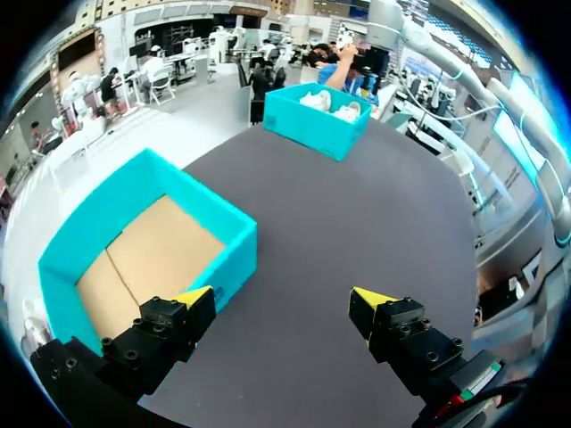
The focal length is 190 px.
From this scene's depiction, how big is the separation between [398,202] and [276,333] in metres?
0.482

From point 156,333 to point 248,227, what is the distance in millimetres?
168

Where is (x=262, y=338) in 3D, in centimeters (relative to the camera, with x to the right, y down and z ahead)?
(-3.4, 19.4, 26.1)

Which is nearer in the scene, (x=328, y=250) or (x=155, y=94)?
(x=328, y=250)

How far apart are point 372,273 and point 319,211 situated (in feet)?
0.598

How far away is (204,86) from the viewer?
3357mm

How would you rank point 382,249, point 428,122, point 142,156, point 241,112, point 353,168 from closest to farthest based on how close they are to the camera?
point 142,156, point 382,249, point 353,168, point 241,112, point 428,122

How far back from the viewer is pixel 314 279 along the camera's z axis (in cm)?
33.3

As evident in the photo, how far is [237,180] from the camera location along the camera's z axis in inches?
17.89

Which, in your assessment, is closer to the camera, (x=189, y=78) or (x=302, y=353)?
(x=302, y=353)

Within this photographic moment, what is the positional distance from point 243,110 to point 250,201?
3.660 feet

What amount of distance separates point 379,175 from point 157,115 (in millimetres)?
3532

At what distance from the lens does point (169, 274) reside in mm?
291

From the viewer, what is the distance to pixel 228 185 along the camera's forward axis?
44.1 centimetres

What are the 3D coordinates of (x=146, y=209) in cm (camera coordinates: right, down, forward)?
(-32.1, -2.0, 35.9)

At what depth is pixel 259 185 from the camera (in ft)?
1.491

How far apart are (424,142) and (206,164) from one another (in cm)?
346.4

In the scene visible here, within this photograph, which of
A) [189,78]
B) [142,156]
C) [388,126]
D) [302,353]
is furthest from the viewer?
[189,78]

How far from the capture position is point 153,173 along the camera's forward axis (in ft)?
1.082

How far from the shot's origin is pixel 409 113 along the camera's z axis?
972mm

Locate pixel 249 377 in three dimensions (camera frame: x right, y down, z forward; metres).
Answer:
(-0.054, 0.253, 0.217)

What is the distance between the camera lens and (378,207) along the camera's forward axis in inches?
18.35

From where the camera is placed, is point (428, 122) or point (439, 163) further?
point (428, 122)
